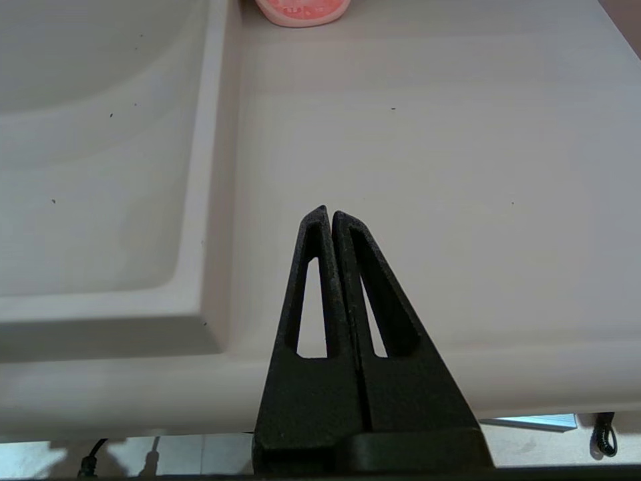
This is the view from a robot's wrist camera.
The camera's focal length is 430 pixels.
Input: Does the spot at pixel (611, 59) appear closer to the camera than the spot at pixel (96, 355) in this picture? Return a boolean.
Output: false
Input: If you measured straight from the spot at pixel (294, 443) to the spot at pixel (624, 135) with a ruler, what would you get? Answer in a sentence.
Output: Going straight from the spot at pixel (294, 443) to the spot at pixel (624, 135) covers 38.5 centimetres.
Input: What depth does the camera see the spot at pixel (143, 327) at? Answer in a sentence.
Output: The camera's distance to the spot at pixel (143, 327) comes out to 21.4 centimetres.
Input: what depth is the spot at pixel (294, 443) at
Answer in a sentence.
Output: The camera sees the spot at pixel (294, 443) at a depth of 6.6 centimetres.
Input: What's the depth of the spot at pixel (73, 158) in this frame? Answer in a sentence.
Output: The spot at pixel (73, 158) has a depth from the camera of 39.2 centimetres.
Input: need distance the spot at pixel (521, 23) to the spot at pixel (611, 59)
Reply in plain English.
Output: Straight-line distance, the spot at pixel (521, 23) to the spot at pixel (611, 59): 8.7 centimetres.
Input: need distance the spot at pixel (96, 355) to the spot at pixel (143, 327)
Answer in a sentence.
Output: The direct distance between the spot at pixel (96, 355) and the spot at pixel (143, 327) works out to 4.7 centimetres.
